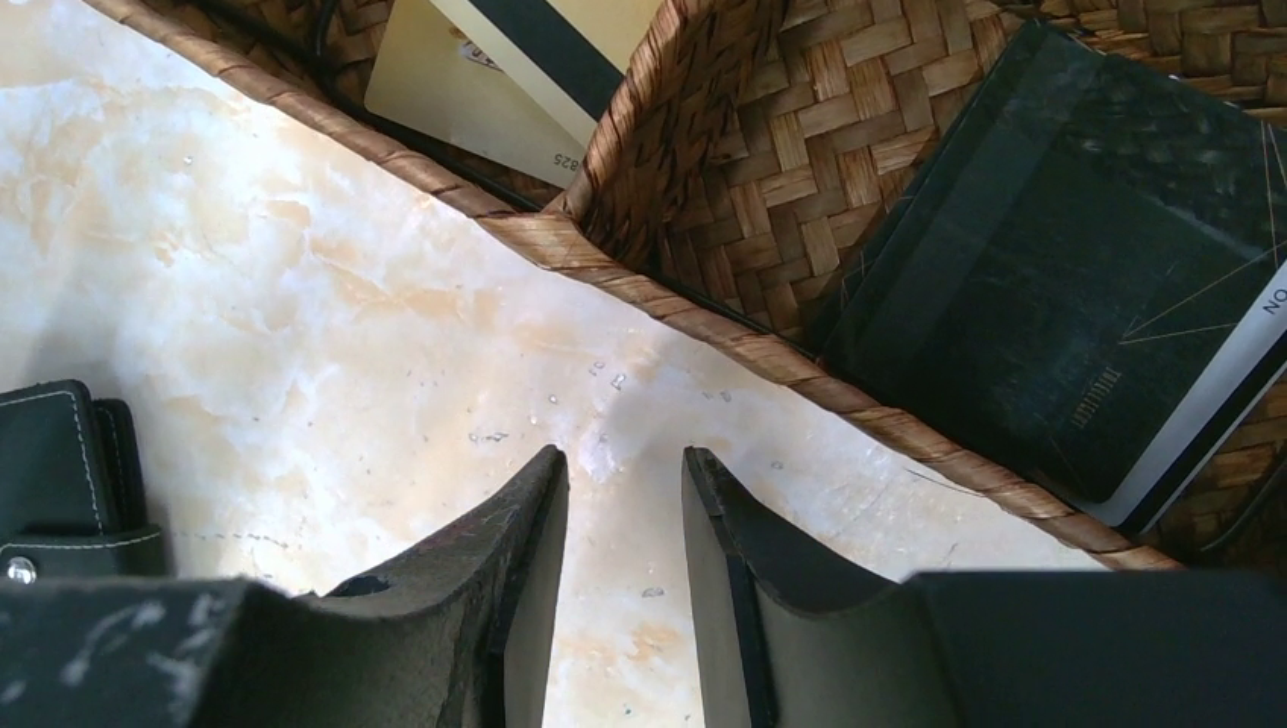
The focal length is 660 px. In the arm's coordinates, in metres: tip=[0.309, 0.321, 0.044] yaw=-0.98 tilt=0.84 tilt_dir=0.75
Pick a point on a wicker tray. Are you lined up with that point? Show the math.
Wicker tray: at (783, 109)
Spot straight below the gripper: (645, 440)
Error right in the image ≈ 0.034 m
Error up in the image ≈ 0.083 m
Image right, in the arm's axes = (cos(yaw), sin(yaw)) = (cos(-0.98), sin(-0.98)) = (0.557, -0.830)
Image up, in the arm's axes = (-sin(yaw), cos(yaw)) = (0.830, 0.557)
Move = error right × image right + error up × image up = 0.034 × (0.557, -0.830) + 0.083 × (0.830, 0.557) = (0.088, 0.018) m
Target = tip + move = (0.309, 0.321) + (0.088, 0.018) = (0.397, 0.339) m
Length of the move = √(0.088² + 0.018²) = 0.090 m
Lined up (within 0.02 m)? 0.090 ≥ 0.02, so no
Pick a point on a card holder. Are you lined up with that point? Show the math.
Card holder: at (78, 531)
Spot straight below the gripper: (645, 440)
Error right in the image ≈ -0.165 m
Error up in the image ≈ -0.032 m
Image right, in the arm's axes = (cos(yaw), sin(yaw)) = (cos(-0.98), sin(-0.98)) = (0.557, -0.830)
Image up, in the arm's axes = (-sin(yaw), cos(yaw)) = (0.830, 0.557)
Move = error right × image right + error up × image up = -0.165 × (0.557, -0.830) + (-0.032) × (0.830, 0.557) = (-0.118, 0.119) m
Target = tip + move = (0.309, 0.321) + (-0.118, 0.119) = (0.191, 0.440) m
Length of the move = √((-0.118)² + 0.119²) = 0.168 m
Lined up (within 0.02 m)? 0.168 ≥ 0.02, so no
